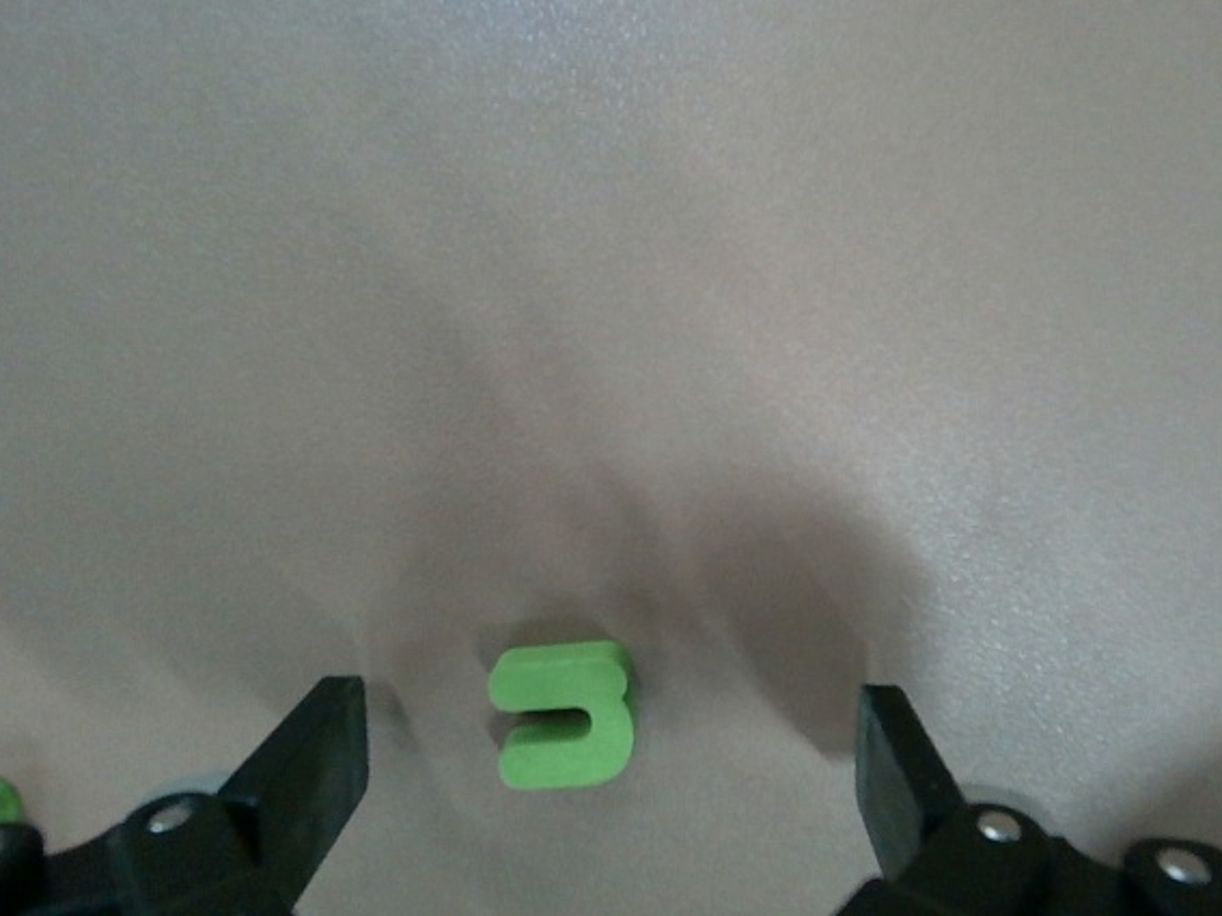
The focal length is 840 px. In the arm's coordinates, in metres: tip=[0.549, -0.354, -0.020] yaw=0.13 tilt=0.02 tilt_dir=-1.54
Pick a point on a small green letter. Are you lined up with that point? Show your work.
Small green letter: pixel (570, 684)
Where the gripper would land: (613, 723)
Gap right in the picture ≈ -0.006 m
Gap up in the picture ≈ 0.018 m
Picture right, in the arm's axes = (cos(yaw), sin(yaw)) = (cos(0.13), sin(0.13)) = (0.992, 0.130)
Picture up, in the arm's axes = (-sin(yaw), cos(yaw)) = (-0.130, 0.992)
Move = gap right × picture right + gap up × picture up = -0.006 × (0.992, 0.130) + 0.018 × (-0.130, 0.992) = (-0.008, 0.017) m
Goal = tip + move = (0.549, -0.354) + (-0.008, 0.017) = (0.541, -0.337) m
Distance to move = √((-0.008)² + 0.017²) = 0.019 m
Lined up (within 0.02 m)? 0.019 < 0.02, so yes
